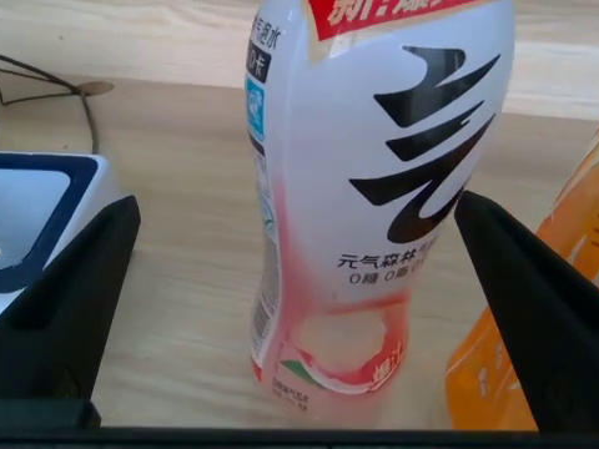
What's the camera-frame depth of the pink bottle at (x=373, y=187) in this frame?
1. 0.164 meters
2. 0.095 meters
2.
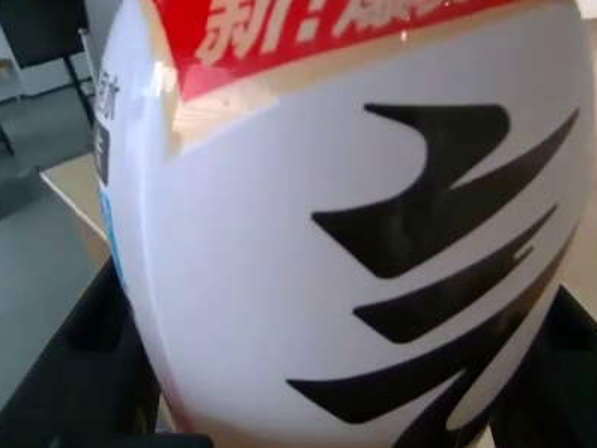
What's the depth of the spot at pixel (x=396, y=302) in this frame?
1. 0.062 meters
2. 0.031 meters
1.
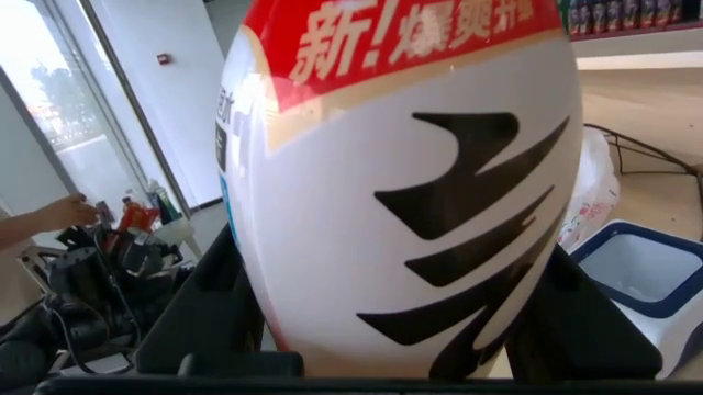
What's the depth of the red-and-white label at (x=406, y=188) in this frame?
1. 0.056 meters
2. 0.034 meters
1.
